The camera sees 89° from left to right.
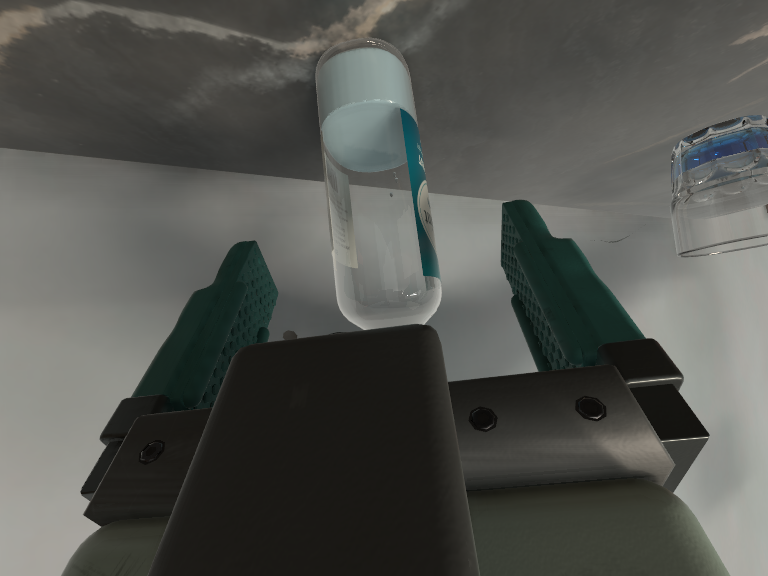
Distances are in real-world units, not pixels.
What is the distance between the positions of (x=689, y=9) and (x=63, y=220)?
1.195 feet

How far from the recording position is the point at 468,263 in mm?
431

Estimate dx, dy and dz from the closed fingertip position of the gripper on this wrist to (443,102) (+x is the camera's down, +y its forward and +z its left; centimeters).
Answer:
(-9.0, 6.4, -3.5)

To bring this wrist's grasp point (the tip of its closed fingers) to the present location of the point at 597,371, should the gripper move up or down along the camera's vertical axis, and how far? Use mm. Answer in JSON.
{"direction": "down", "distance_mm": 30}

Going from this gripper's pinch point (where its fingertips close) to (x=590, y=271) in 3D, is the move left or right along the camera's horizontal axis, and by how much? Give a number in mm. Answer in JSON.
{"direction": "right", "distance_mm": 57}

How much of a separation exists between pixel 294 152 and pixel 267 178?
8.3 cm

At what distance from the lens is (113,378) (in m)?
0.26

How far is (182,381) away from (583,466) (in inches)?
3.60

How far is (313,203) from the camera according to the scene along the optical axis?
348 mm

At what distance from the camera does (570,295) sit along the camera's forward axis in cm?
9.9

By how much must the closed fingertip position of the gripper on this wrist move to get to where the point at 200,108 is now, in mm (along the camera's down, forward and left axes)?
(-77, 43, 93)

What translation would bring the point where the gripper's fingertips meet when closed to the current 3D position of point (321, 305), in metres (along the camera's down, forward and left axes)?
(0.030, 0.179, 0.053)

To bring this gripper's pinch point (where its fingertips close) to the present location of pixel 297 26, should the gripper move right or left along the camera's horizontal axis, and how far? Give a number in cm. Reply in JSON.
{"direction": "left", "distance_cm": 3.4}

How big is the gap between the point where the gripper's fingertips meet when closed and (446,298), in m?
0.26

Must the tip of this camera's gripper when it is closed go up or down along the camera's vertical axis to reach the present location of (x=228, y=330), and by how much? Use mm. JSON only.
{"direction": "down", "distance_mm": 28}

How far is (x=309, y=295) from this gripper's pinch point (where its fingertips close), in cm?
18.7

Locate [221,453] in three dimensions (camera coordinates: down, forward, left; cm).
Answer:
(1.9, 4.5, 1.9)

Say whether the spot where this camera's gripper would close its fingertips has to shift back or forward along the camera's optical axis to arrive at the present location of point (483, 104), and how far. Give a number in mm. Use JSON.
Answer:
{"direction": "forward", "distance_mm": 71}

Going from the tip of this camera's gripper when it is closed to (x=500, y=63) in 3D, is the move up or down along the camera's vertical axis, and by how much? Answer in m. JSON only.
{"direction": "up", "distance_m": 0.097}

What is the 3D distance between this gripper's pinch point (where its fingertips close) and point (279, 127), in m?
0.12
